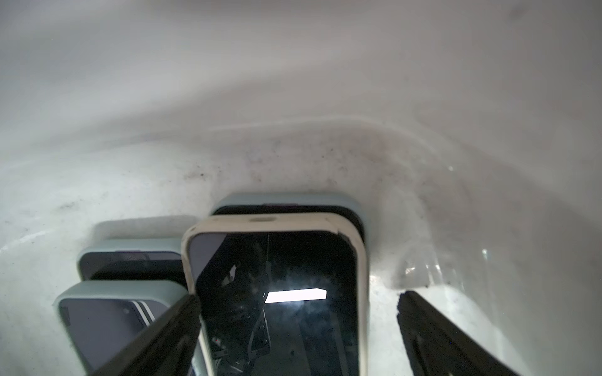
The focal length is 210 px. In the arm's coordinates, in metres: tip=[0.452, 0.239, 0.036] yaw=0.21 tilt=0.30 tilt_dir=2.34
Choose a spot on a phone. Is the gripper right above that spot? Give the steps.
Phone: pixel (270, 323)
Spot straight below the gripper: (298, 305)
Gap right in the image ~ -0.013 m
Gap up in the image ~ -0.008 m
Image right, in the arm's axes = (cos(yaw), sin(yaw)) = (cos(0.21), sin(0.21)) = (0.978, 0.208)
Image up, in the arm's axes = (-sin(yaw), cos(yaw)) = (-0.208, 0.978)
Move = gap right * image right + gap up * image up = -0.013 * (0.978, 0.208) + (-0.008) * (-0.208, 0.978) = (-0.011, -0.011) m
Target = tip + move = (0.452, 0.239) + (-0.011, -0.011) = (0.441, 0.228) m
Distance to move = sqrt((-0.011)**2 + (-0.011)**2) = 0.016 m
Lined up (within 0.02 m)? 0.016 < 0.02, so yes
